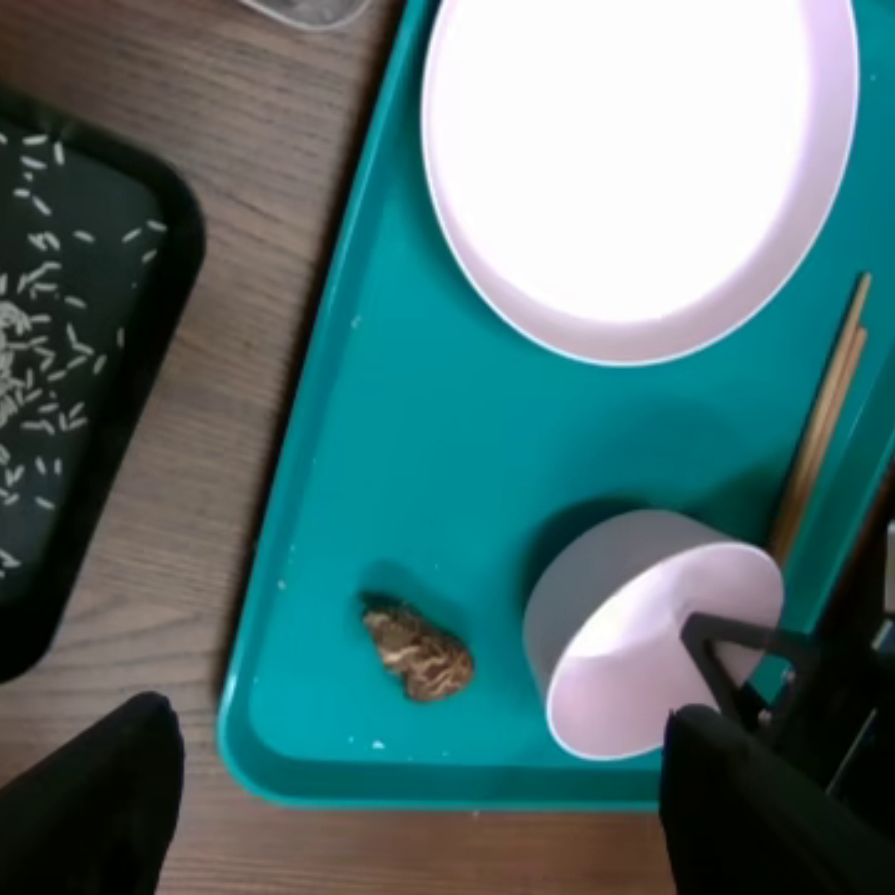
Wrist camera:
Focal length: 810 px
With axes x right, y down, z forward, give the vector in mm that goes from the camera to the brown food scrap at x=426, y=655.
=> (0, 87, 339)
